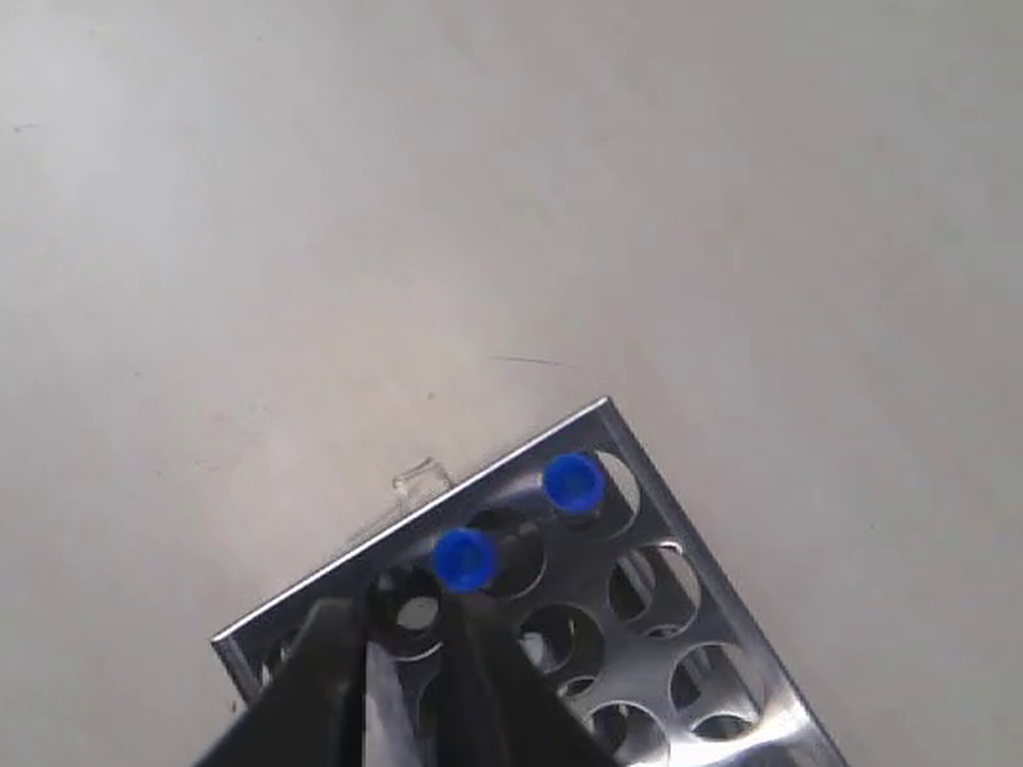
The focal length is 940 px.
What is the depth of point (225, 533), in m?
0.304
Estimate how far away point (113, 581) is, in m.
0.302
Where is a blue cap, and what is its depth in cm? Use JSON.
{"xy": [461, 560], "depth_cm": 19.5}
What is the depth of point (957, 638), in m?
0.304
